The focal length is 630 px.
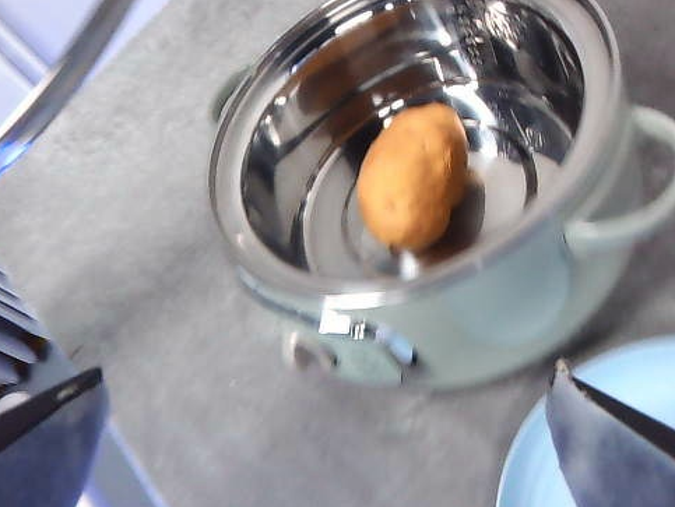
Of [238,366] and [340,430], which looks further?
[238,366]

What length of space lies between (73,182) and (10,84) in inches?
33.36

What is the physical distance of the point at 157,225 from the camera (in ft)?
1.957

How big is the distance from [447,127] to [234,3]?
0.463 m

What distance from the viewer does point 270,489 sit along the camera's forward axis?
416 mm

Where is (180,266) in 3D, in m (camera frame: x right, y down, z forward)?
(-0.139, 0.011, 0.557)

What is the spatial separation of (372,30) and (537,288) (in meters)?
0.207

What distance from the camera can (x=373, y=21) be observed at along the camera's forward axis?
41.0 centimetres

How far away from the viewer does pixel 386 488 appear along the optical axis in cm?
38.6

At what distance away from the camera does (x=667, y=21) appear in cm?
47.6

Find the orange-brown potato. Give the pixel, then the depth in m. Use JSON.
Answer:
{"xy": [415, 175], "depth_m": 0.367}

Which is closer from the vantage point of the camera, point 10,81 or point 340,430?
point 340,430

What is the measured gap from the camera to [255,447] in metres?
0.436

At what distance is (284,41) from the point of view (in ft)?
1.339

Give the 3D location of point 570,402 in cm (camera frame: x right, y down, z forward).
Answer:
(4.4, 2.8, 11.9)

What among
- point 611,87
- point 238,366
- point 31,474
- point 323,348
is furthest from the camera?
point 238,366

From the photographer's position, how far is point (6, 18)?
1.293 m

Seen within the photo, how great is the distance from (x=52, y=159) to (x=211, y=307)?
0.346 m
